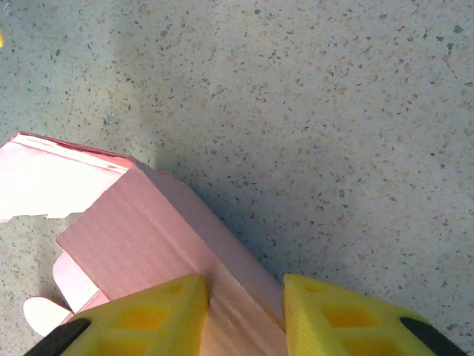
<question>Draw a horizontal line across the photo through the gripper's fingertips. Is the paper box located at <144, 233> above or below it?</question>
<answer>above</answer>
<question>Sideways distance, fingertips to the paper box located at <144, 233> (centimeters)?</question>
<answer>left by 3.1</answer>
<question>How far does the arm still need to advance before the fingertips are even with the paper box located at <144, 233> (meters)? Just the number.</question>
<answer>0.007</answer>
